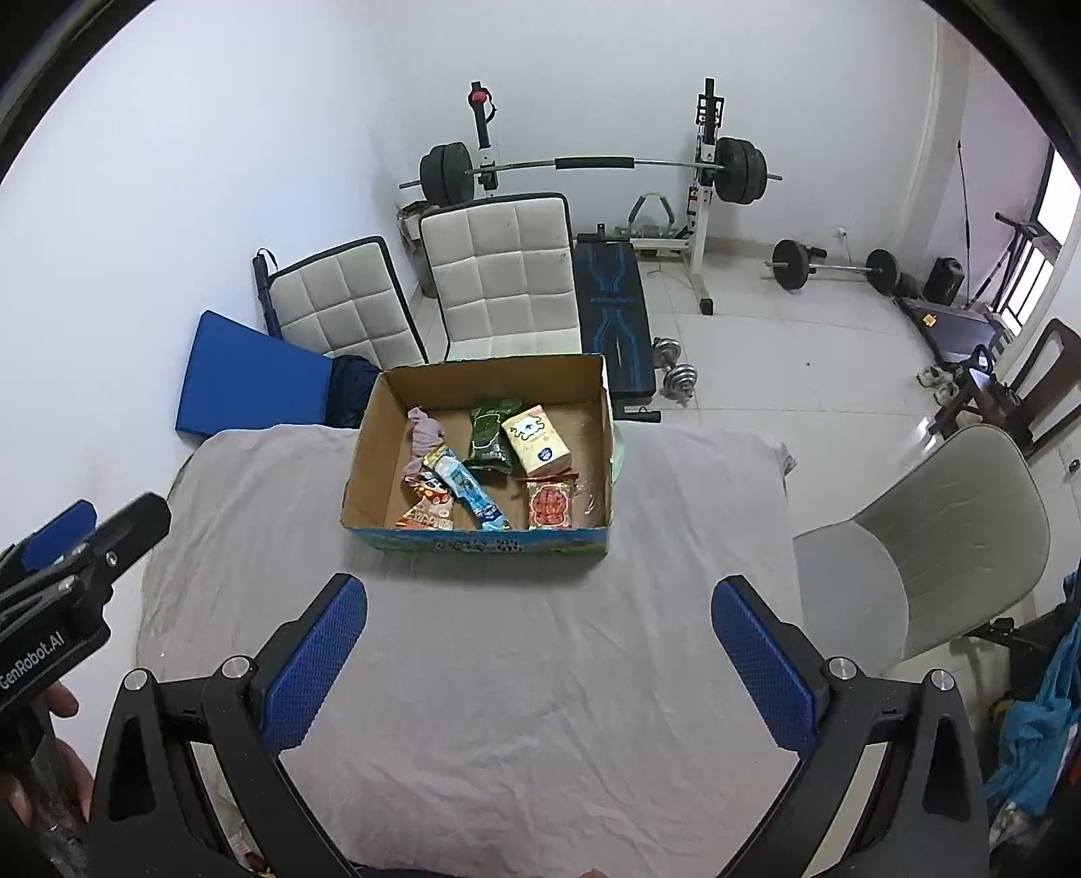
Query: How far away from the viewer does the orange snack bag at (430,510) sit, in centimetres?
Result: 53cm.
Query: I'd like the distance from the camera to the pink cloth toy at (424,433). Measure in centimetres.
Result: 58cm.
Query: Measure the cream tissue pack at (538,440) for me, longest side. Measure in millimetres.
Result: 99mm.
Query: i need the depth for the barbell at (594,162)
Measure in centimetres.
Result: 136cm.
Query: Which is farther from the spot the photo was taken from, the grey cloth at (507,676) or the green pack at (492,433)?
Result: The green pack.
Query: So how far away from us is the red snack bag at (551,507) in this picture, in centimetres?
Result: 51cm.
